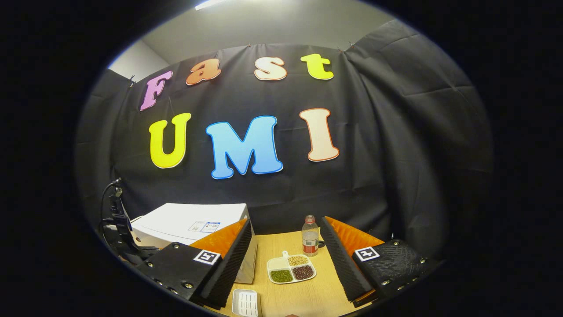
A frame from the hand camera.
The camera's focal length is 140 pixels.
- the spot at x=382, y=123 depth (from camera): 615 millimetres.
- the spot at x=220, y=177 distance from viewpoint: 642 millimetres.
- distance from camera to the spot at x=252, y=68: 633 millimetres.
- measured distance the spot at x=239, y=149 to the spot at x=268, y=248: 544 millimetres.
